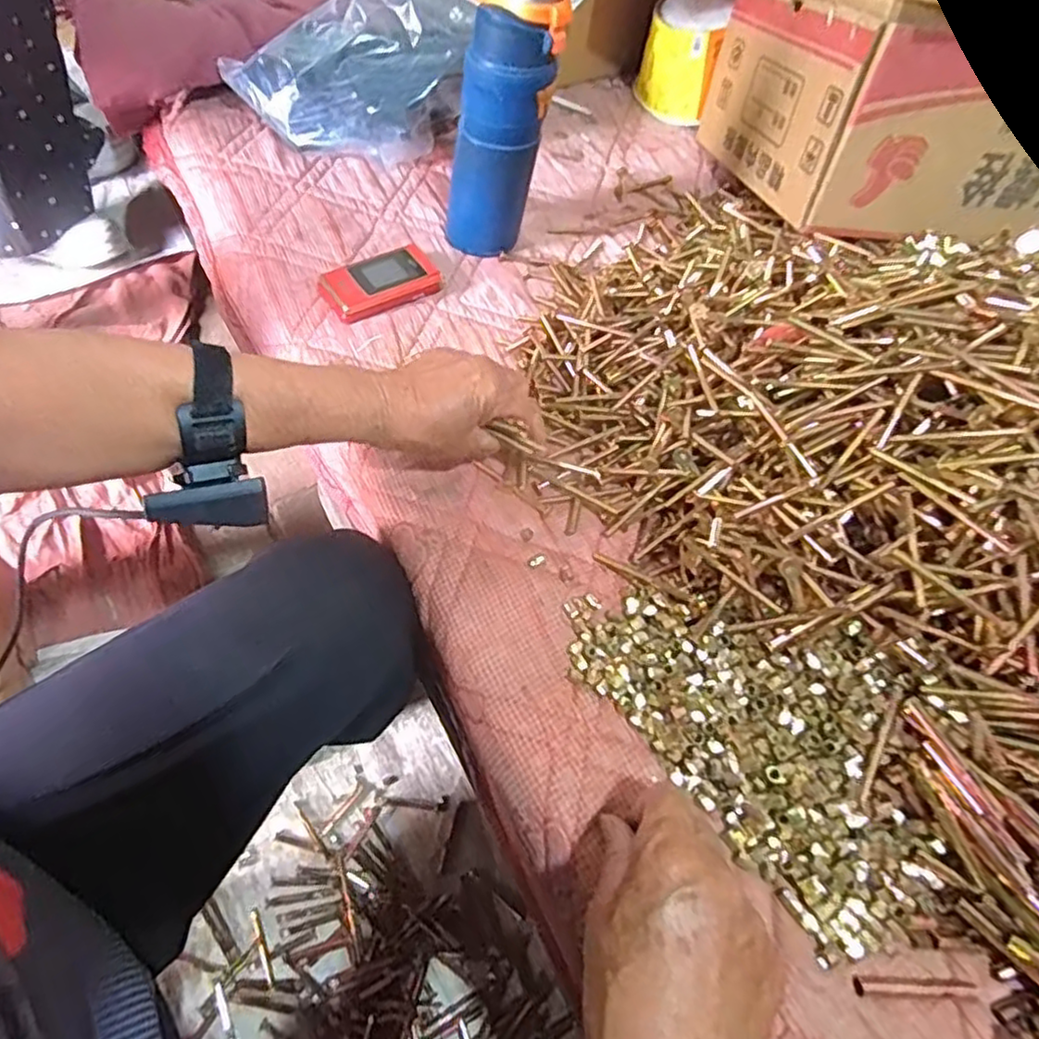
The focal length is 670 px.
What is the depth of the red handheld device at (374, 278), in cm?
61.3
